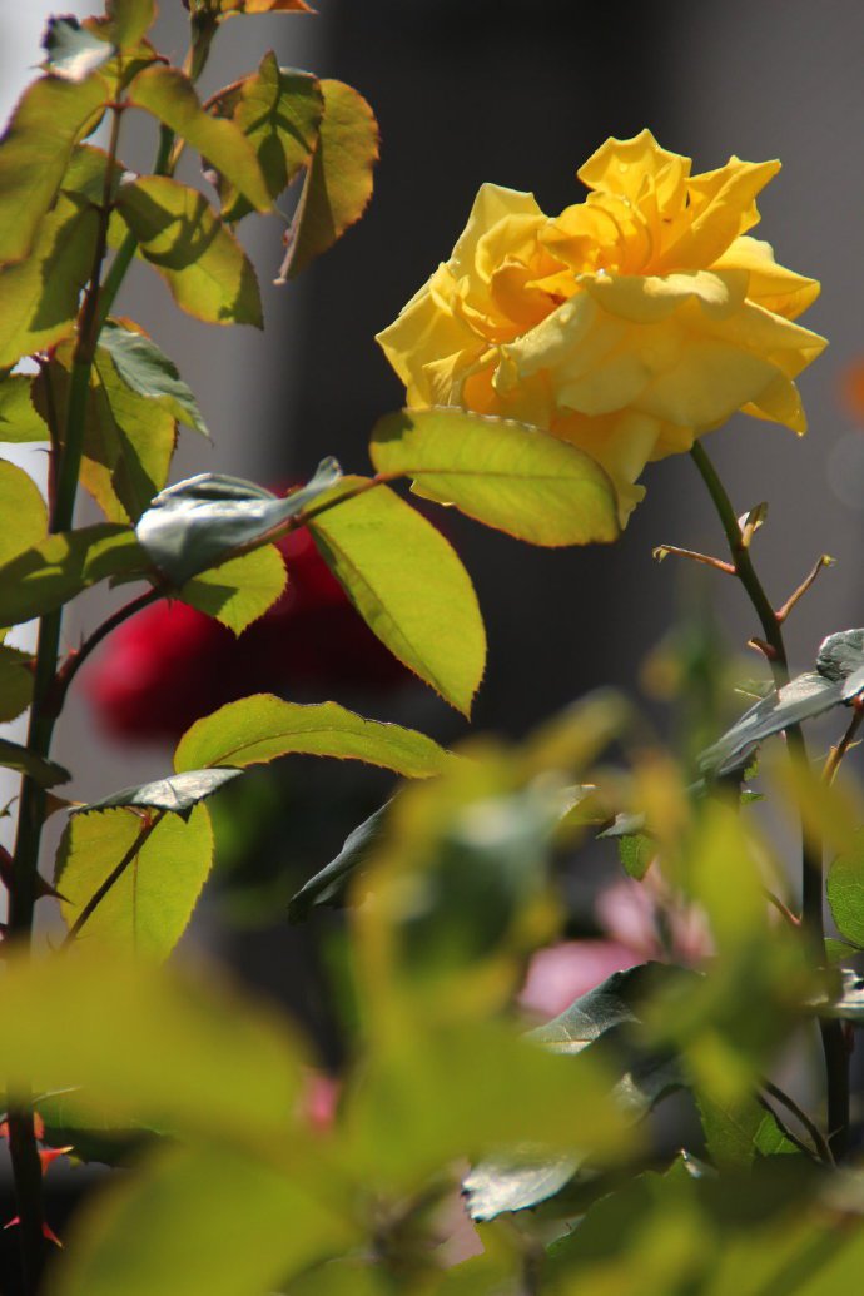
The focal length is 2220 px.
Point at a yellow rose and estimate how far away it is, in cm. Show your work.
Position in the image: (615, 313)
Edge pixels: (378, 337), (818, 291)
Span in the image = sqrt((818 - 378)**2 + (337 - 291)**2) = 442 px
Real span ~ 10.8 cm
Depth = focal length * real span / span in the image = 2220 * 10.8 / 442 = 54.2 cm
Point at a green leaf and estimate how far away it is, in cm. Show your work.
Position in the image: (303, 735)
Edge pixels: (187, 730), (456, 758)
Span in the image = sqrt((456 - 187)**2 + (758 - 730)**2) = 270 px
Real span ~ 6.1 cm
Depth = focal length * real span / span in the image = 2220 * 6.1 / 270 = 50.2 cm
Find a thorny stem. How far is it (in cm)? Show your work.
Position in the image: (799, 756)
Edge pixels: (696, 441), (840, 1156)
Span in the image = sqrt((840 - 696)**2 + (1156 - 441)**2) = 729 px
Real span ~ 15.7 cm
Depth = focal length * real span / span in the image = 2220 * 15.7 / 729 = 47.8 cm
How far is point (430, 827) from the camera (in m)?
0.299
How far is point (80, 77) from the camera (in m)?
0.446
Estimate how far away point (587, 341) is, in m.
0.521
